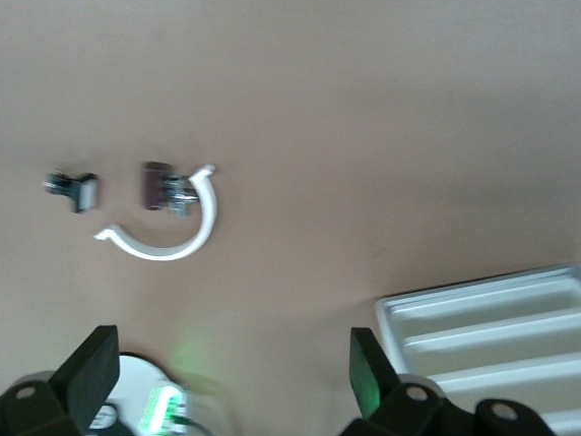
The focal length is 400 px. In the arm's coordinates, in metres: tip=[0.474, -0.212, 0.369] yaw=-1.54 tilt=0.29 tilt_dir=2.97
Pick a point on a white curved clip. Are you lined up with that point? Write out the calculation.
White curved clip: pixel (115, 232)
Where the gripper would land: (267, 142)
Error right in the picture ≈ -0.220 m
Error up in the picture ≈ -0.125 m
Picture right, in the arm's axes = (cos(yaw), sin(yaw)) = (cos(-1.54), sin(-1.54)) = (0.031, -1.000)
Picture up, in the arm's axes = (-sin(yaw), cos(yaw)) = (1.000, 0.031)
Move = error right · picture right + error up · picture up = -0.220 · (0.031, -1.000) + (-0.125) · (1.000, 0.031) = (-0.132, 0.216) m
Target = tip + move = (0.474, -0.212) + (-0.132, 0.216) = (0.342, 0.004) m
Distance to move = √((-0.132)² + 0.216²) = 0.253 m
Lined up (within 0.02 m)? 0.253 ≥ 0.02, so no
